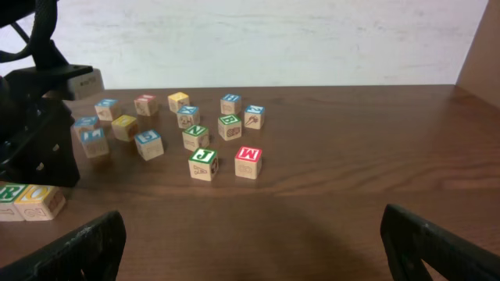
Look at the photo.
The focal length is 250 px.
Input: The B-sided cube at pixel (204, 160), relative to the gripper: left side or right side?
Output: left
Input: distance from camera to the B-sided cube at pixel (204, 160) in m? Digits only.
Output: 0.327
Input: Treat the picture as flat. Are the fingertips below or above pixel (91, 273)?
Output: above
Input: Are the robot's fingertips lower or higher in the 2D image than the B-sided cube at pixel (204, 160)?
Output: lower
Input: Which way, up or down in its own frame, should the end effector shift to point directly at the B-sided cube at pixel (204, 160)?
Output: down
